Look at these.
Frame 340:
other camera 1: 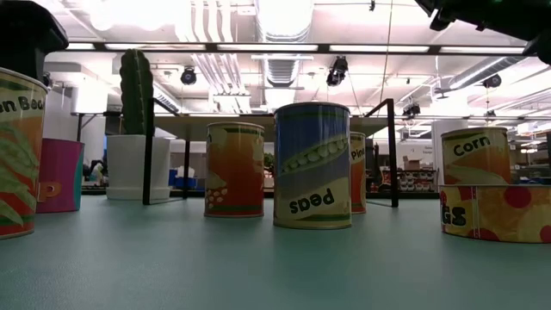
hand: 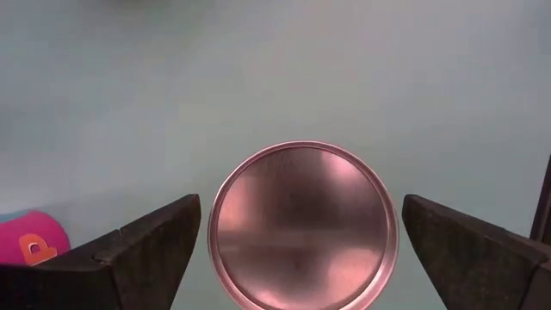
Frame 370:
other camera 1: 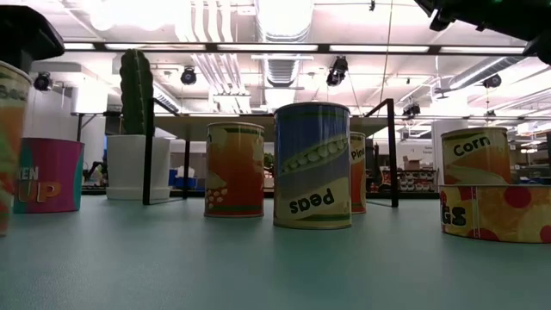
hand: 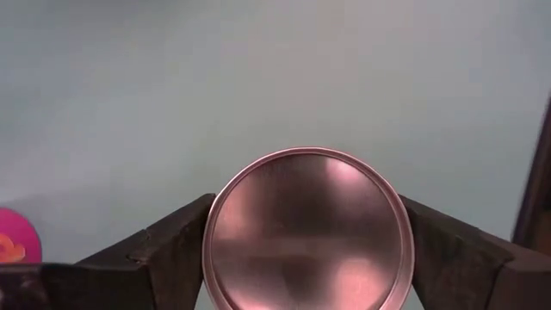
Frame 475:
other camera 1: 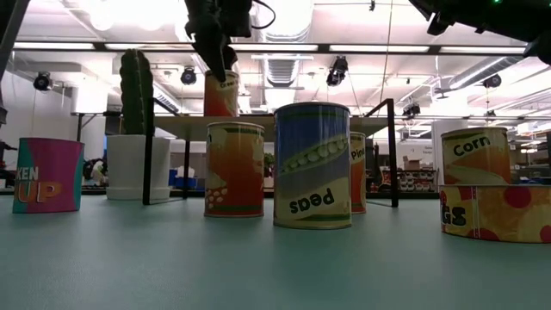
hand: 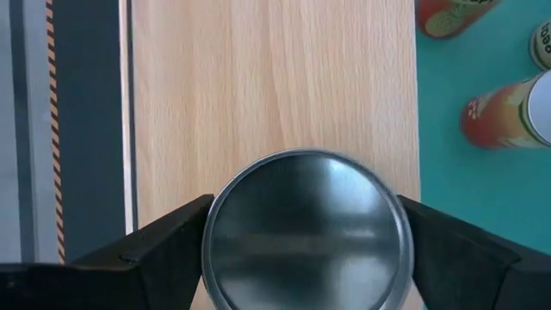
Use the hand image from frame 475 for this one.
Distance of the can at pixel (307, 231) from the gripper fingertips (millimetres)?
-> 17 mm.
